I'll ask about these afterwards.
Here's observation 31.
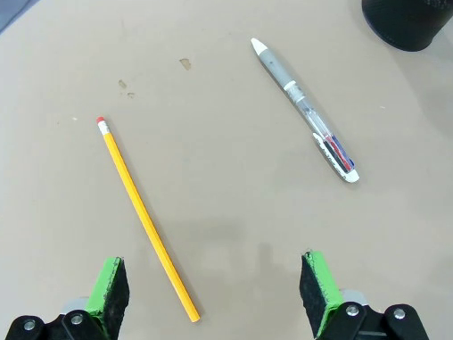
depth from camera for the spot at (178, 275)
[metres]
~0.242 meters
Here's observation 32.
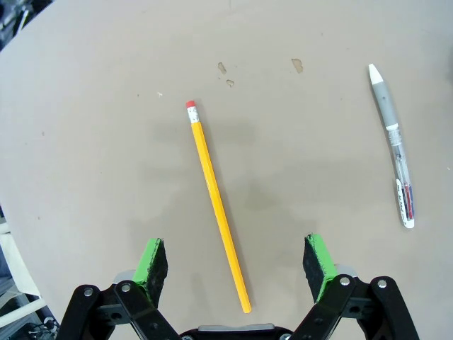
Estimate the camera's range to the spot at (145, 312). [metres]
~0.079 meters
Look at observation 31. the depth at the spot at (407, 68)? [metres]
~0.251 meters
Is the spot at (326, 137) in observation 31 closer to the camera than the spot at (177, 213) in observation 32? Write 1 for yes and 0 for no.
0
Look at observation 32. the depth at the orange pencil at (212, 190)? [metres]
~0.196 meters
